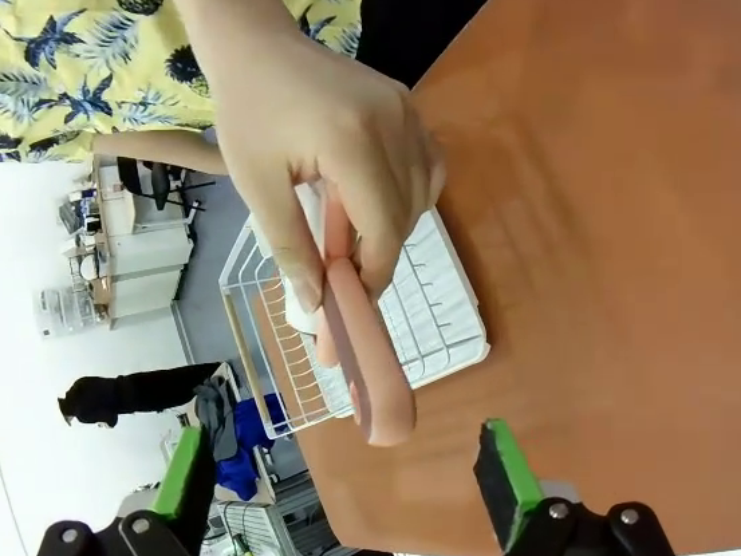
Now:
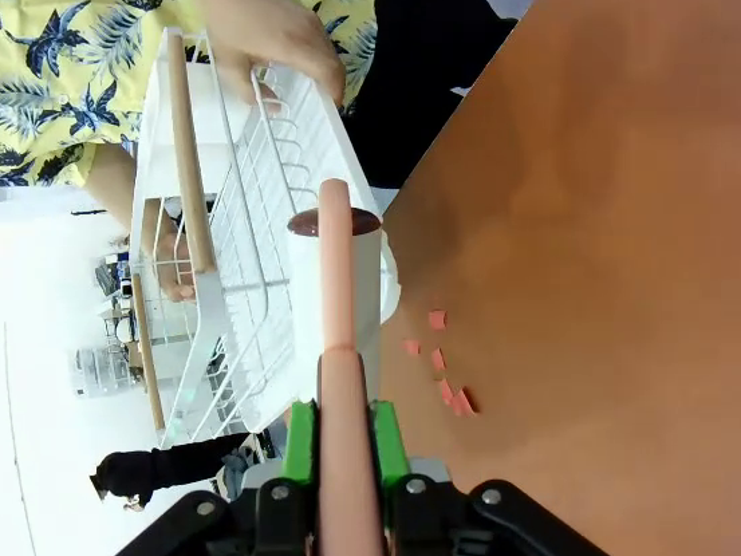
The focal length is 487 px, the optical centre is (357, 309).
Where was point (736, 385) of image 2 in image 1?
[697, 297]
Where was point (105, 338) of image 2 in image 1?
[69, 276]
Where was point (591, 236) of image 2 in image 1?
[570, 164]
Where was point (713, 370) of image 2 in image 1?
[677, 284]
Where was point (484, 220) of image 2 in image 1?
[470, 147]
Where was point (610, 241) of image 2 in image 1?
[587, 169]
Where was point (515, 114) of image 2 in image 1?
[503, 53]
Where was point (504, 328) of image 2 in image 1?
[487, 245]
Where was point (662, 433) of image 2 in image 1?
[632, 339]
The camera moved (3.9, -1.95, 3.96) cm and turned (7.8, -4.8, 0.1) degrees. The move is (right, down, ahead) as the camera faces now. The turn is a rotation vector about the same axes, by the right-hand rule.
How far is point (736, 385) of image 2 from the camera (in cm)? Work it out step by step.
Match in image 1: (697, 297)
Lens distortion: too large to triangulate
Depth by eye ≈ 26.2 cm
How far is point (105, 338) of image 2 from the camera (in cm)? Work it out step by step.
Match in image 1: (69, 276)
Lens distortion: too large to triangulate
Depth by eye ≈ 504.8 cm
